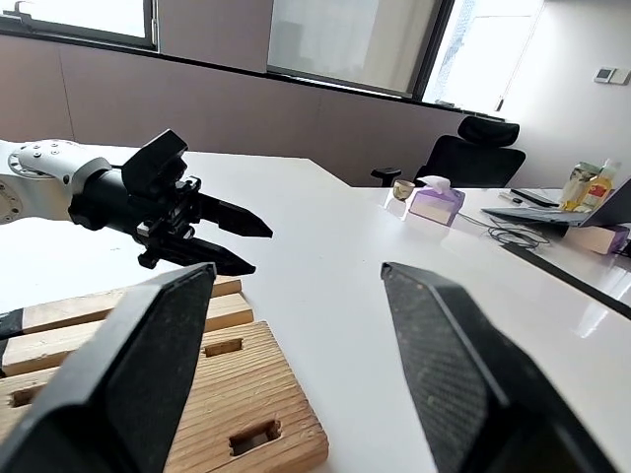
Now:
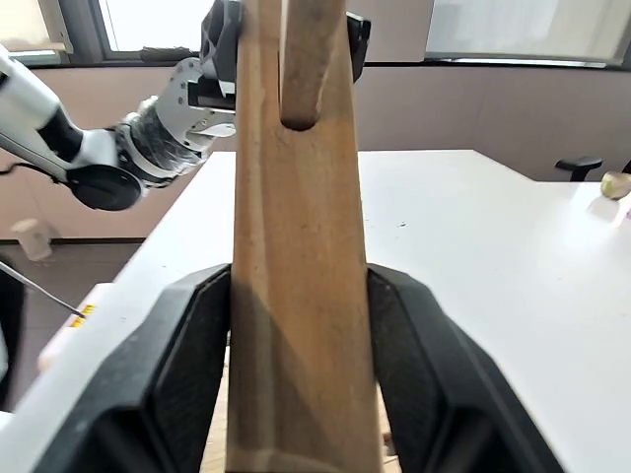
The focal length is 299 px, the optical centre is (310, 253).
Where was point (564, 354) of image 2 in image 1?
[363, 317]
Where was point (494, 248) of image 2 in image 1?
[321, 242]
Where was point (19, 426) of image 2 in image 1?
out of view
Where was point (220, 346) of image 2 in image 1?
on the gripper
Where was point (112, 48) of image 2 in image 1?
out of view
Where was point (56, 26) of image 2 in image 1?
out of view
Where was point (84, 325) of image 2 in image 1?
out of view
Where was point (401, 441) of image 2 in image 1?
on the gripper
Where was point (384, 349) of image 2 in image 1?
on the gripper
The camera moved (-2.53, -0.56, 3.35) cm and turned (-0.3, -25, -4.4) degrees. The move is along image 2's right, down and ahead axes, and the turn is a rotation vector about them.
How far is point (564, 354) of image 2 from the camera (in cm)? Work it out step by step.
In image 1: (363, 317)
Lens distortion: small
Corrected for the turn = (363, 317) rotated by (0.3, 25, 4.4) degrees = (513, 338)
Parallax in x = 513 - 564 = -51 px
Pixels from centre = 513 - 310 = 203 px
Depth = (focal length * move right - pixels from centre * move ahead) / parallax = (299 * (-2.53) - 203 * 3.35) / (-51) = (-756.47 - 680.05) / (-51) = -1436.52 / (-51) = 28.2 cm
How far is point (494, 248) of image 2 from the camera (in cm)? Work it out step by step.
In image 1: (321, 242)
Lens distortion: small
Corrected for the turn = (321, 242) rotated by (0.3, 25, 4.4) degrees = (464, 245)
Parallax in x = 464 - 494 = -30 px
Pixels from centre = 464 - 310 = 154 px
Depth = (focal length * move right - pixels from centre * move ahead) / parallax = (299 * (-2.53) - 154 * 3.35) / (-30) = (-756.47 - 515.9) / (-30) = -1272.37 / (-30) = 42.4 cm
